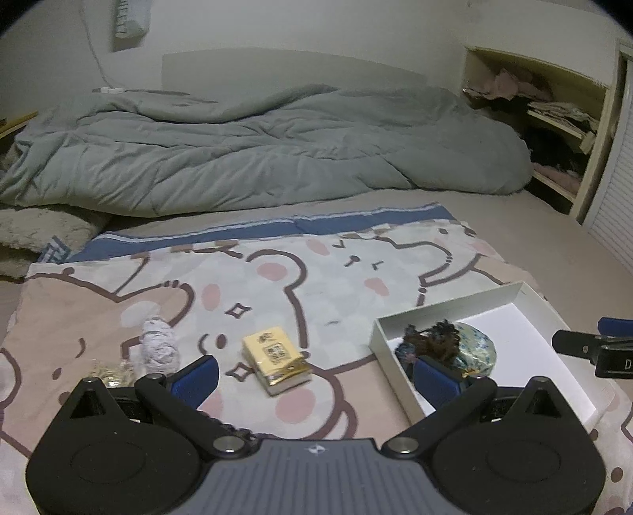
Prompt: How far does point column 387, row 399 lie from the point of view of this shot?
Response: 32.1 centimeters.

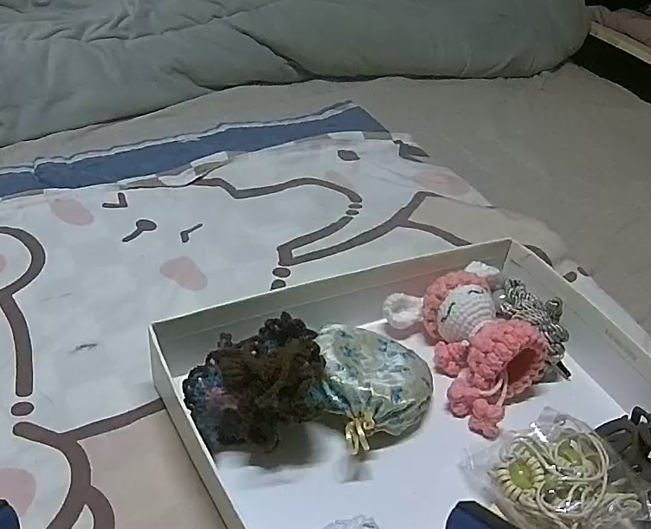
Prompt: How far does point column 57, row 45 lie from the point of view of this shot?
Response: 71.7 centimeters.

